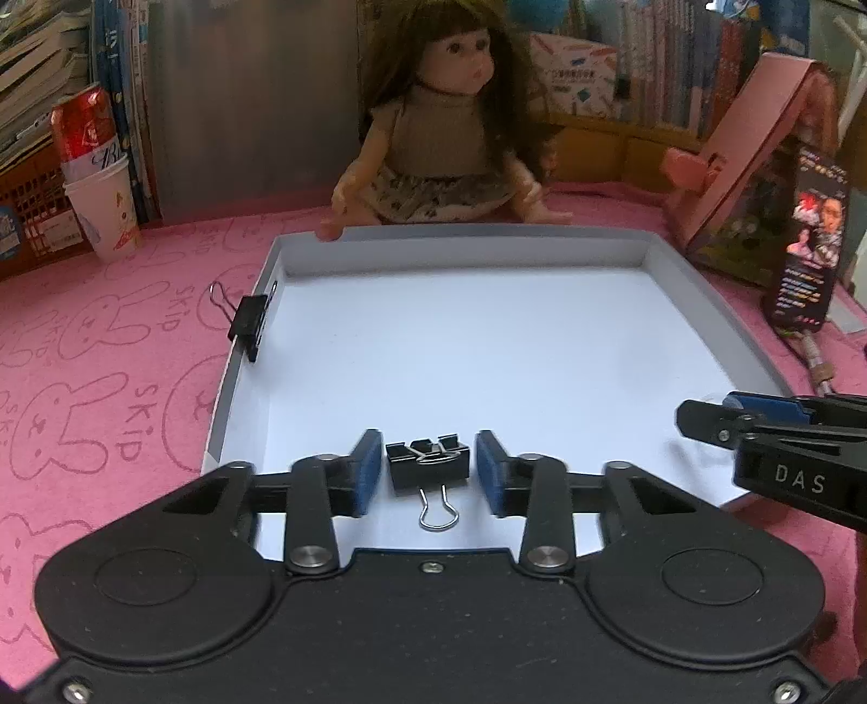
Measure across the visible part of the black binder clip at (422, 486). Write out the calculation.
Real size: about 3.0 cm
Endpoints: (395, 490), (465, 480)
Size in the image = sqrt((465 - 395)^2 + (490 - 480)^2) = 71 px
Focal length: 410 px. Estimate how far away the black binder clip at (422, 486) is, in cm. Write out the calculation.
Depth = focal length * real size / size in the image = 410 * 3.0 / 71 = 17.3 cm
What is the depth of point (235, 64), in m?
0.30
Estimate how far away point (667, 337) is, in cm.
24.9
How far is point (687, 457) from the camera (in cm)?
17.8
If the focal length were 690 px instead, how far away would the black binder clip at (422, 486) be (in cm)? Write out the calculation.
Depth = focal length * real size / size in the image = 690 * 3.0 / 71 = 29.2 cm
